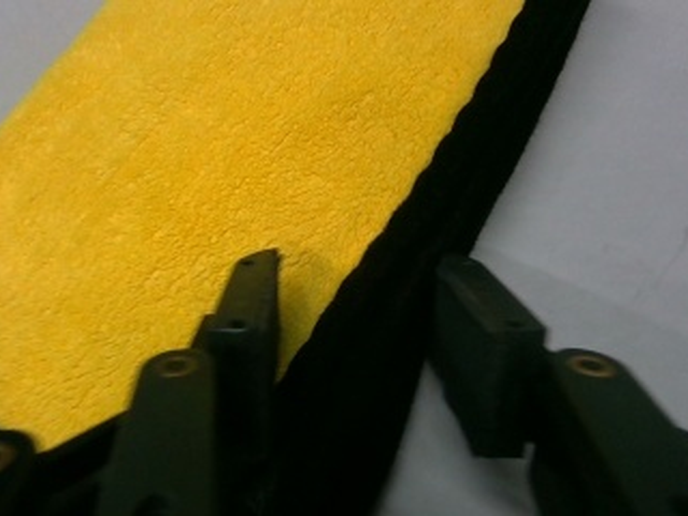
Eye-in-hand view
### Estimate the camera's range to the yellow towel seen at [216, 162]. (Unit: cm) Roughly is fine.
Around 13 cm.

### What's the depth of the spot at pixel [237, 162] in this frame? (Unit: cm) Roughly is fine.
Around 13 cm.

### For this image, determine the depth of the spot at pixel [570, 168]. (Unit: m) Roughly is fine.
Around 0.12 m.

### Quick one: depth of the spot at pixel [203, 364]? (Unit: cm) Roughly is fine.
Around 6 cm.

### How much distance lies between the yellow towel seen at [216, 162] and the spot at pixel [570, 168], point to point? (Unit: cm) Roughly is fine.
Around 9 cm.

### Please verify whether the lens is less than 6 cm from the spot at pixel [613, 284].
No.

